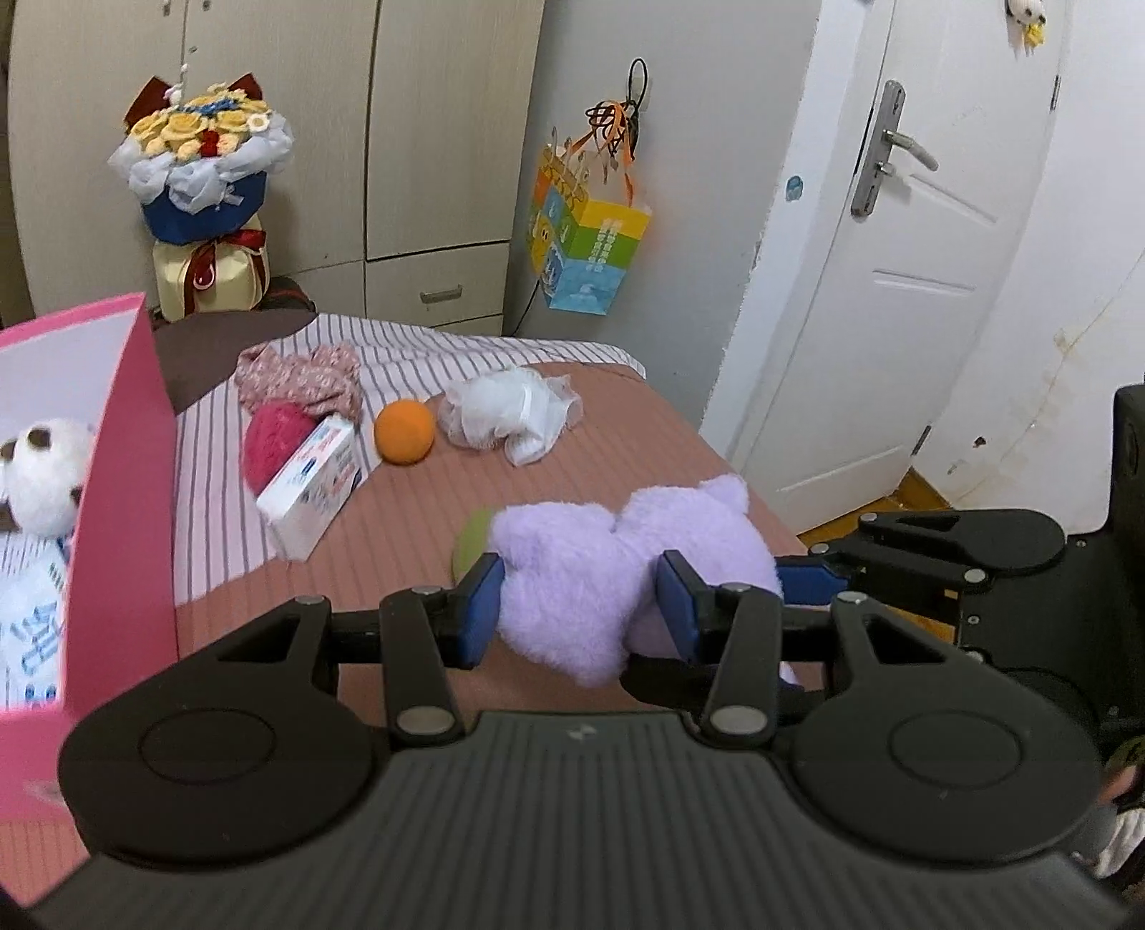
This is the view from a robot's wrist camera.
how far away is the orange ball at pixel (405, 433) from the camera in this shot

I'd say 32.4 centimetres.

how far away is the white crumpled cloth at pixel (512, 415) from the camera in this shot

I'd say 33.8 centimetres.

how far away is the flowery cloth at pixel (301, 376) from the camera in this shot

I'd say 29.5 centimetres.

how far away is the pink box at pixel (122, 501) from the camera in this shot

I'd say 17.5 centimetres.

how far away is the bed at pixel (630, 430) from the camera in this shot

I'd say 41.8 centimetres.

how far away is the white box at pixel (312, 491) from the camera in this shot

I'd say 26.1 centimetres.

